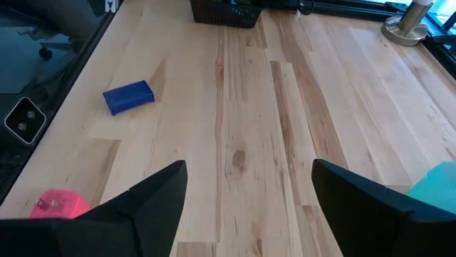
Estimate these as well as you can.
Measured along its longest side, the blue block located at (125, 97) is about 2.4 inches.
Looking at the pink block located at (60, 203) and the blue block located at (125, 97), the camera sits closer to the pink block.
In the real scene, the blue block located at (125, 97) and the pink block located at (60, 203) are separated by 6.3 inches, point to point.
